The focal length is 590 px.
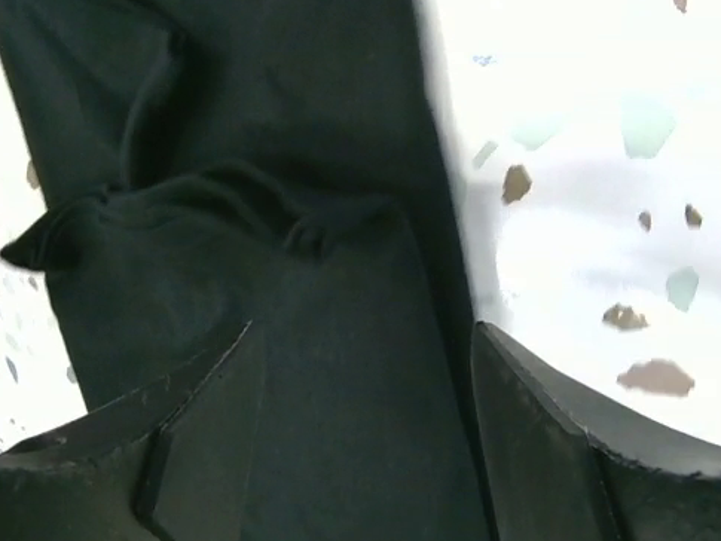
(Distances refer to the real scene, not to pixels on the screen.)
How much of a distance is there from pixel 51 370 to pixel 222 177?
0.289 m

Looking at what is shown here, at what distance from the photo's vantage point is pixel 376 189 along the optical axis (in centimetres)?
19.8

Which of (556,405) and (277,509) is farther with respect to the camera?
(277,509)

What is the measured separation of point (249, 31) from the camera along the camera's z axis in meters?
0.206

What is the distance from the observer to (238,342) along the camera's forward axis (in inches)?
4.92

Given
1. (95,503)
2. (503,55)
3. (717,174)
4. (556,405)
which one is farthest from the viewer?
(503,55)

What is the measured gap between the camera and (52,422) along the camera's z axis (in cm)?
43.3

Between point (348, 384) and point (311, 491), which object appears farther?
point (311, 491)

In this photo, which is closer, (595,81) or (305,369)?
(595,81)

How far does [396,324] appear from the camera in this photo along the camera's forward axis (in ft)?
0.698

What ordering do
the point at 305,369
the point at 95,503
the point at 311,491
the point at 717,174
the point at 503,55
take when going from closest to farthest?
the point at 95,503 → the point at 717,174 → the point at 503,55 → the point at 305,369 → the point at 311,491

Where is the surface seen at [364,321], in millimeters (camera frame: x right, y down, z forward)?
(2, 19, 220)

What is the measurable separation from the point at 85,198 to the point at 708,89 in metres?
0.264

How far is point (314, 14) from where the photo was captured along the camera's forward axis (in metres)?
0.189

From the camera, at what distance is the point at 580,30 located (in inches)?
6.11

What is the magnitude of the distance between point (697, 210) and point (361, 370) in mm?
130

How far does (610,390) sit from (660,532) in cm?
13.9

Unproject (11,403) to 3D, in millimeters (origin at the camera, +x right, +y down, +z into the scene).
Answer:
(-278, 106, 467)

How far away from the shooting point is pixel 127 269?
29.5 centimetres

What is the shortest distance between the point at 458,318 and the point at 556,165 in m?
0.060

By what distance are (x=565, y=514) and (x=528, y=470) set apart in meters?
0.017

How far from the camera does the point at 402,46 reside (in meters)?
0.178

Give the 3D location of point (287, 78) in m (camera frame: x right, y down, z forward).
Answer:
(-0.025, -0.067, 0.203)
